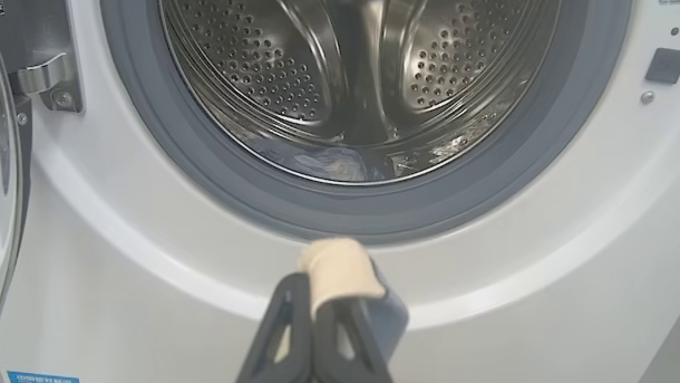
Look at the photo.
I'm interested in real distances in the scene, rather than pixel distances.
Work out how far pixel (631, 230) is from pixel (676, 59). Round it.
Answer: Around 12 centimetres.
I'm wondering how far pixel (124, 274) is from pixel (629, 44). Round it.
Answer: Around 39 centimetres.
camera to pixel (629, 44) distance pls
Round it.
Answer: Around 35 centimetres.
